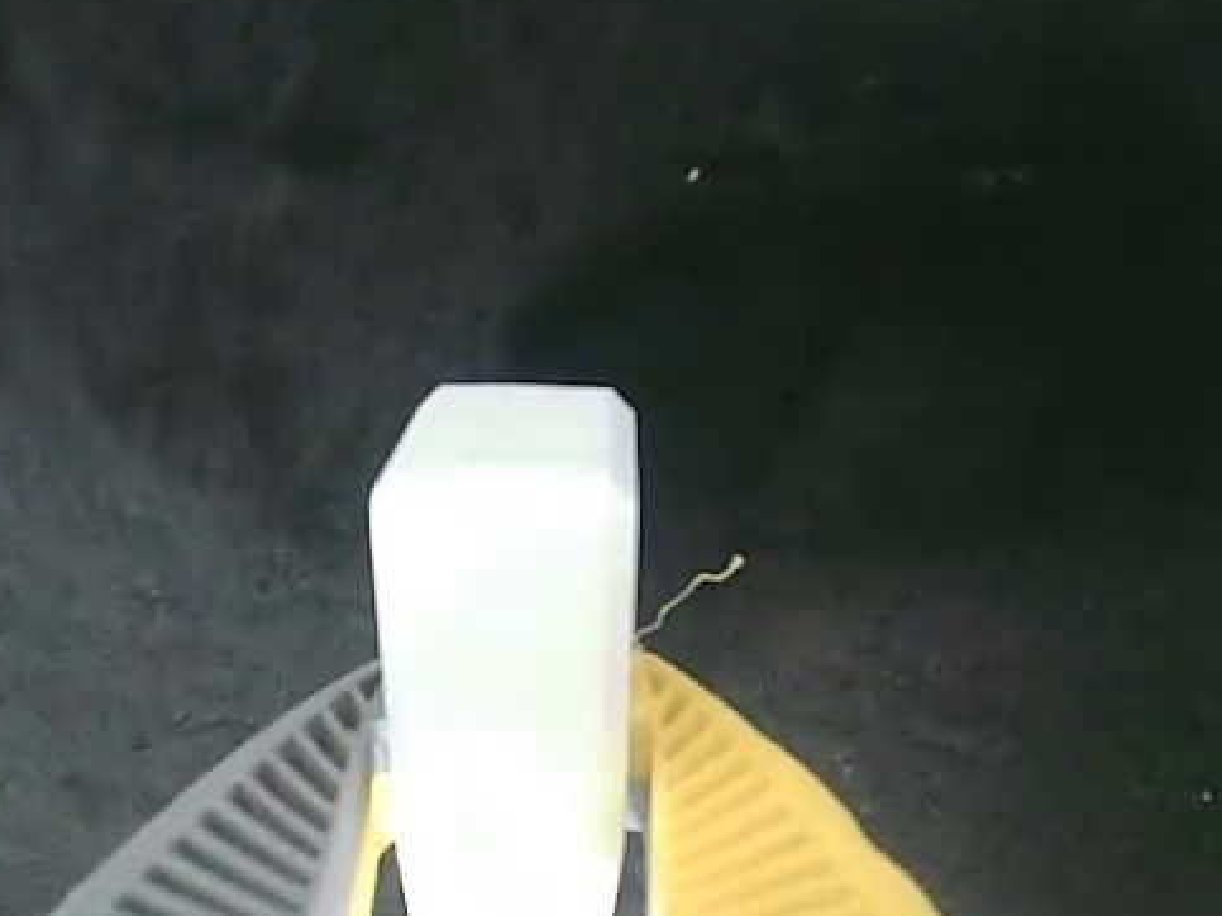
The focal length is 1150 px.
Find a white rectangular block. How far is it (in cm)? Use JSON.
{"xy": [504, 633], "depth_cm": 9.9}
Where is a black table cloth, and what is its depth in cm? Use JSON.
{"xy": [34, 302], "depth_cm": 13.1}
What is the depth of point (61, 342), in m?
0.132
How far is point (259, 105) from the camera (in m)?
0.121
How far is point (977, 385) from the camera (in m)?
0.130
